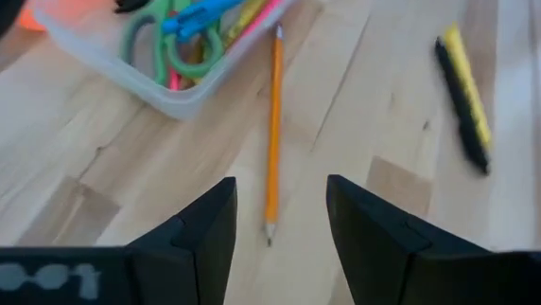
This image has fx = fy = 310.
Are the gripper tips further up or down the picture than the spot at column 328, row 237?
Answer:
up
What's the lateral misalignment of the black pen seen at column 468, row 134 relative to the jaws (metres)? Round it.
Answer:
0.16m to the right
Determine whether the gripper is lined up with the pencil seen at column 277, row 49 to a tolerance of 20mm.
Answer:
nope
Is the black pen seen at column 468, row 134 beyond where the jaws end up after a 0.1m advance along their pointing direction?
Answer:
yep
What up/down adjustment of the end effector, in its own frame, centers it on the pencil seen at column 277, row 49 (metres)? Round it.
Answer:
0.04m up
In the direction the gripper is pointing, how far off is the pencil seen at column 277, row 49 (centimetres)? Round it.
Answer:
about 17cm
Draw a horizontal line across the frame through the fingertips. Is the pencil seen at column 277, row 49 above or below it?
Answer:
above
